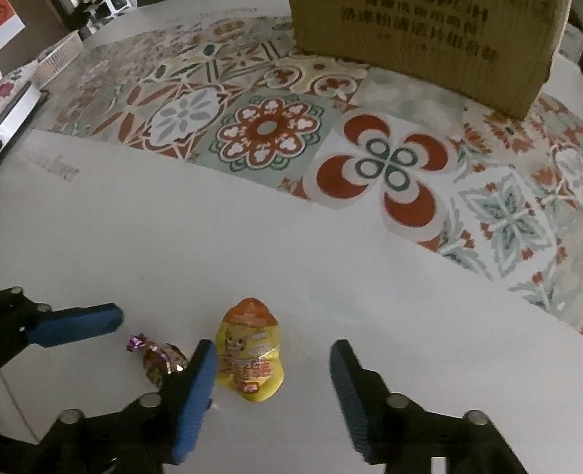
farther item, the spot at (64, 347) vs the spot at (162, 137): The spot at (162, 137).
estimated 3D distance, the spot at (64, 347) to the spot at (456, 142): 0.321 m.
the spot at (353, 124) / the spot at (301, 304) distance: 0.133 m.
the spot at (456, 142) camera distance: 0.177 m.
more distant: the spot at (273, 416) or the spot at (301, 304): The spot at (301, 304).
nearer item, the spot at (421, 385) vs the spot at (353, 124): The spot at (421, 385).
